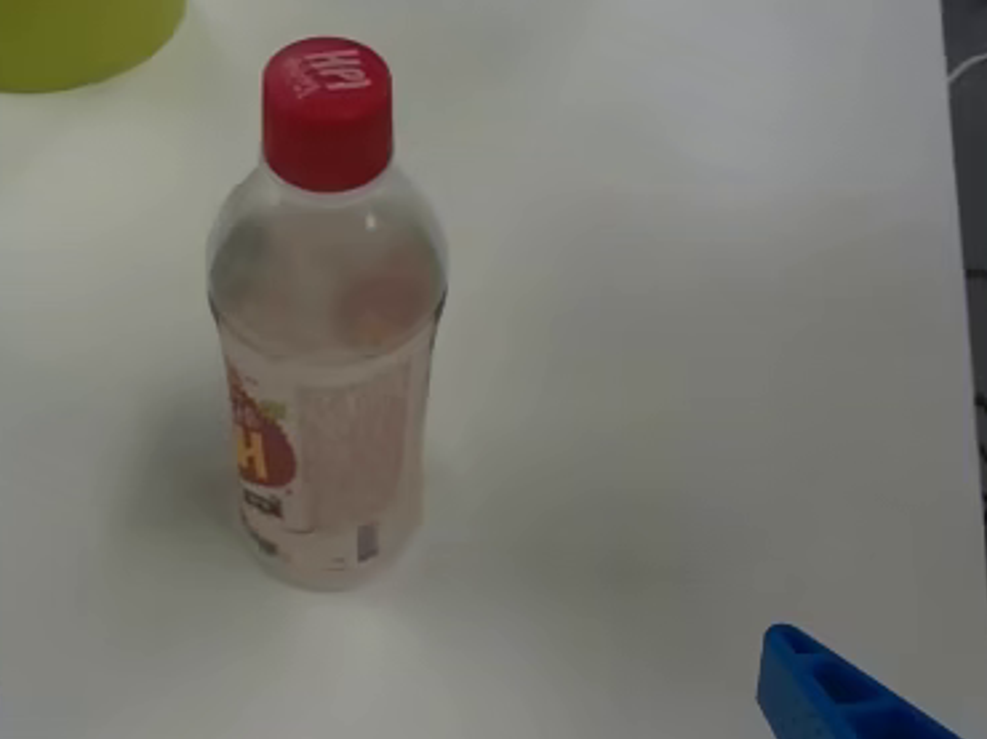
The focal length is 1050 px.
Q1. How wide do my fingers need to spread to hold the bottle at x=324, y=332?
A1. Approximately 6.3 centimeters

